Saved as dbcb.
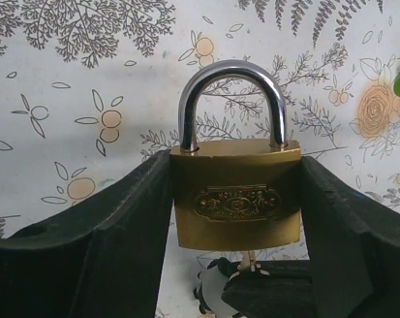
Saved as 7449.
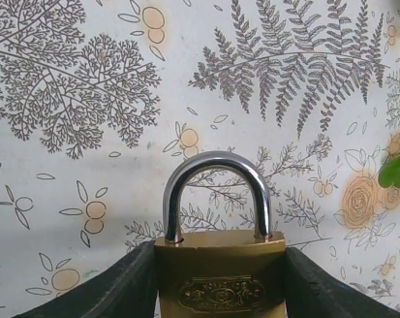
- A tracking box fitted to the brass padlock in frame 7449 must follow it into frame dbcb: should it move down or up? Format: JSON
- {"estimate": "up"}
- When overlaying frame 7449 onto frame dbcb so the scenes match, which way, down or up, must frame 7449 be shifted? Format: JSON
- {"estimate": "up"}
